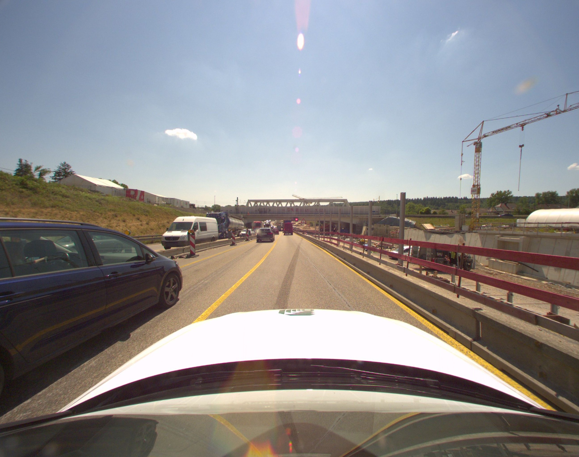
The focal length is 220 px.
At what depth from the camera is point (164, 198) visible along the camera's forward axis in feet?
214

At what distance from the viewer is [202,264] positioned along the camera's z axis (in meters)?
9.25

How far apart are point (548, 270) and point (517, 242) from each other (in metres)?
4.81

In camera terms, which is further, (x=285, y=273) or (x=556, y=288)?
(x=556, y=288)

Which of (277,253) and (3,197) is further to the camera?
(3,197)

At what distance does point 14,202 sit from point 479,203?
73217mm

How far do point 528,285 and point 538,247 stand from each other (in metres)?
10.8

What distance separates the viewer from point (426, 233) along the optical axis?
143ft

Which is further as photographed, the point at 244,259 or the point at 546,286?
the point at 546,286

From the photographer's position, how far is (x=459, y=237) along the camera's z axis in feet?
116

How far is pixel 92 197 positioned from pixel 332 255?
31581mm

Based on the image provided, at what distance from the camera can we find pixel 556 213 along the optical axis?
48.3m

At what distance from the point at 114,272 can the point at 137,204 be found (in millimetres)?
39085

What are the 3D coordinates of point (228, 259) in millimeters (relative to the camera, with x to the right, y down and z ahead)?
(-3224, 1579, 10669)

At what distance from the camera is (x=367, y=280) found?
240 inches

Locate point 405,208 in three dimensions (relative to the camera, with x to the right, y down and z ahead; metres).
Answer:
(6.99, -1.12, 13.48)

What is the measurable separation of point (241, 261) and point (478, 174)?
61.0 meters

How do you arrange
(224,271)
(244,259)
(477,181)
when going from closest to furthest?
(224,271)
(244,259)
(477,181)

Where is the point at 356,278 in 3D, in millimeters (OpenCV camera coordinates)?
(1861, 1493, 6386)

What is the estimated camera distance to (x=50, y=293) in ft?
7.00

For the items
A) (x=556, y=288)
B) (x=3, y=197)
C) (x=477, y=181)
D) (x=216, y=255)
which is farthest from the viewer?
(x=477, y=181)

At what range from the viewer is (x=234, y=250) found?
15.5 meters

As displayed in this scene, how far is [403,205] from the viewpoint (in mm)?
13612
